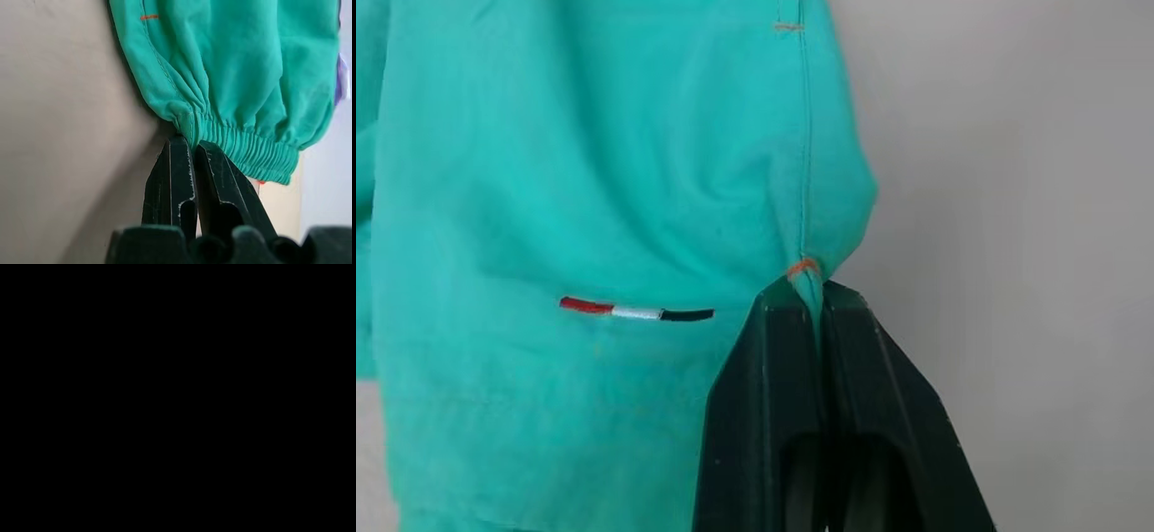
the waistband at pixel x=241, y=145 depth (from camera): 4.3 in.
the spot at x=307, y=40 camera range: 4.8 in.
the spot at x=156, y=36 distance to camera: 3.5 in.
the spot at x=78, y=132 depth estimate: 3.0 in.
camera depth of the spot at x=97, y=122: 3.3 in.
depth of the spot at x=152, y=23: 3.5 in.
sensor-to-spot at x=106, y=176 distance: 3.3 in.
